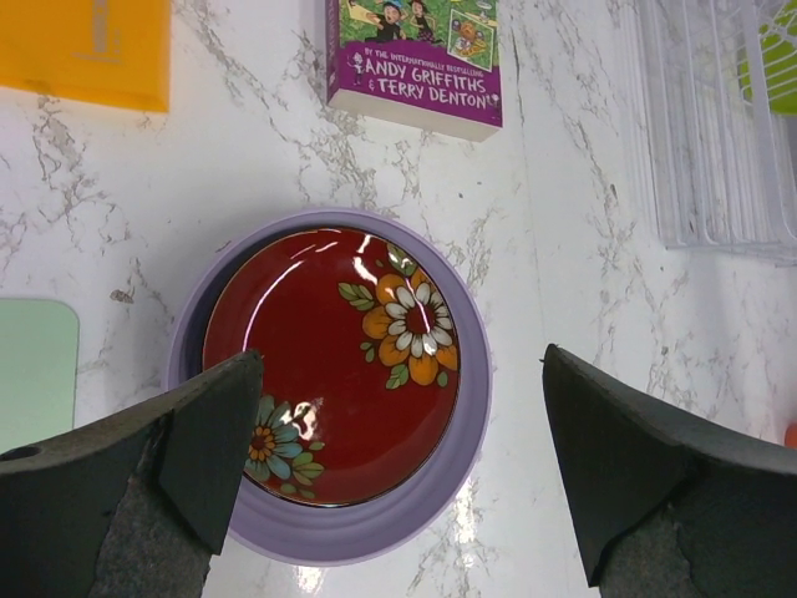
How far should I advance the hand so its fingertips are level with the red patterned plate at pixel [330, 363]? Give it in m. Approximately 0.074 m.
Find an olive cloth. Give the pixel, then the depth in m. I can't tell, because I don't see any olive cloth.
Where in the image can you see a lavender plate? [374, 538]
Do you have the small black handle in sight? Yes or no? no
